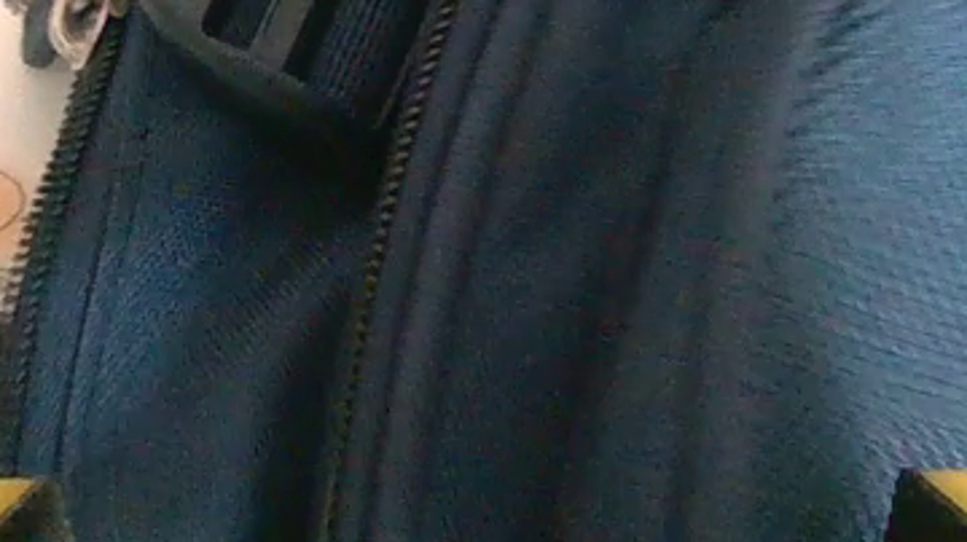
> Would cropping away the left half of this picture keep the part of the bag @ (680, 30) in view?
yes
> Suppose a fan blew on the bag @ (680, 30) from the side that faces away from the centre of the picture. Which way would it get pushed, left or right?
left
